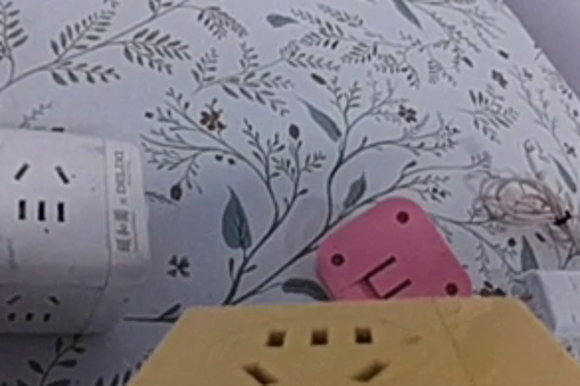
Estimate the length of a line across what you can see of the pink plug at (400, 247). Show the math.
Physical size ≈ 5.8 cm
Edges: (320, 251), (447, 246)
Size in the image = sqrt((447 - 320)^2 + (251 - 246)^2) = 127 px
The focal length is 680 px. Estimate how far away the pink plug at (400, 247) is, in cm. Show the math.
Distance = focal length * physical size / size in the image = 680 * 5.8 / 127 = 31.1 cm
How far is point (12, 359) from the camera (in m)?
0.222
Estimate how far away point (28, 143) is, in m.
0.199
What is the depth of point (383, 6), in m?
0.456
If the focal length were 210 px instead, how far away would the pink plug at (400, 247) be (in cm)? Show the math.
Distance = focal length * physical size / size in the image = 210 * 5.8 / 127 = 9.6 cm
